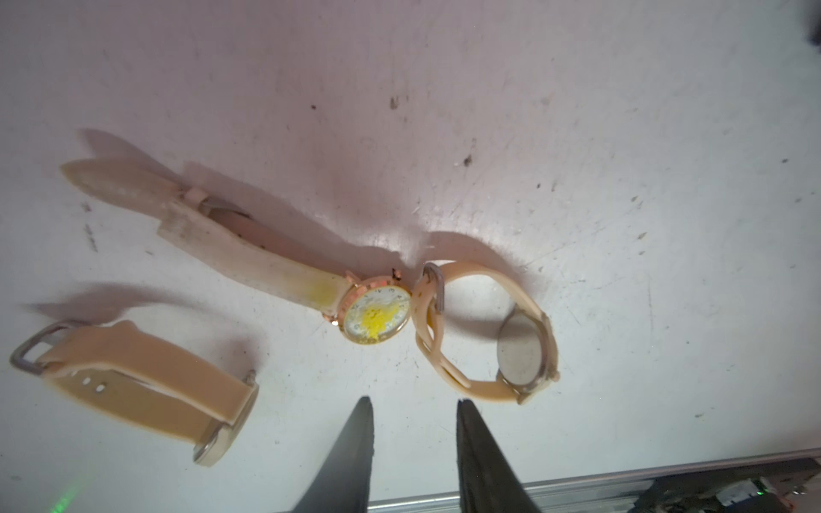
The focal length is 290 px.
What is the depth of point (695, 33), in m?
0.092
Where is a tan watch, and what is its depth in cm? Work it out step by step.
Position in the image: (203, 225)
Opposite edges: (221, 273), (247, 213)
Apparent size = sqrt((247 - 221)^2 + (273 - 213)^2) = 65 px
Real size: about 2.1 cm
Depth = focal length * real size / apparent size = 290 * 2.1 / 65 = 9.4 cm
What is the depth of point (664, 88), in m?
0.099
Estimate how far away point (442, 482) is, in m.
0.219
